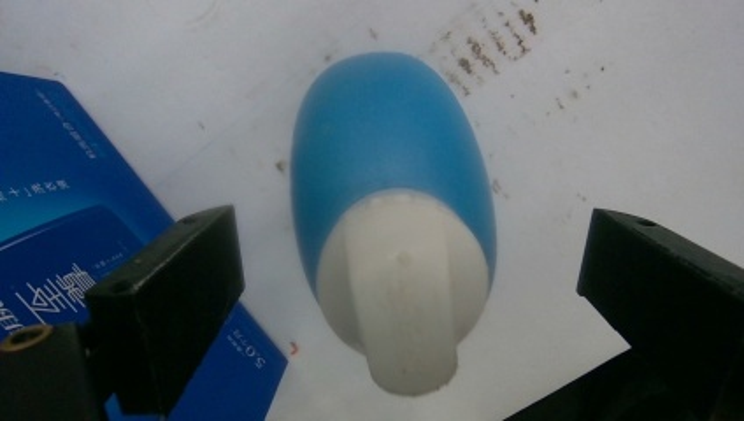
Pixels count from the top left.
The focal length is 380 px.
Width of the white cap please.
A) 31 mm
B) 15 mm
A) 31 mm
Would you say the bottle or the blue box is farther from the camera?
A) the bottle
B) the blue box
B) the blue box
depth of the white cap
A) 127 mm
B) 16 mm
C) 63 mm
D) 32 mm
C) 63 mm
